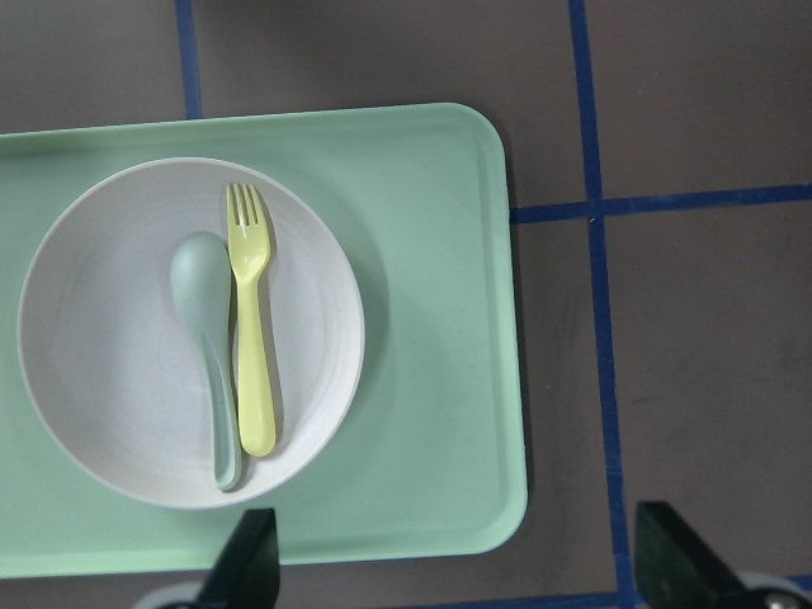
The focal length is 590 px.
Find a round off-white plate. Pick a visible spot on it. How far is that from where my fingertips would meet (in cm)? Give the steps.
Where the fingertips would meet: pixel (452, 518), depth: about 16.0 cm
Round off-white plate: pixel (114, 373), depth: about 35.5 cm
Ahead = object depth - fingertip depth = 35.5 - 16.0 = 19.5 cm
Right of the fingertips: about -18.9 cm
Down from the fingertips: about -1.7 cm
Total distance = sqrt(ahead^2 + right^2 + down^2) = sqrt(19.5^2 + (-18.9)^2 + (-1.7)^2) = 27.2 cm
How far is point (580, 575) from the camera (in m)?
0.360
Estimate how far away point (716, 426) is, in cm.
35.8
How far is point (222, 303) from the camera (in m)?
0.343
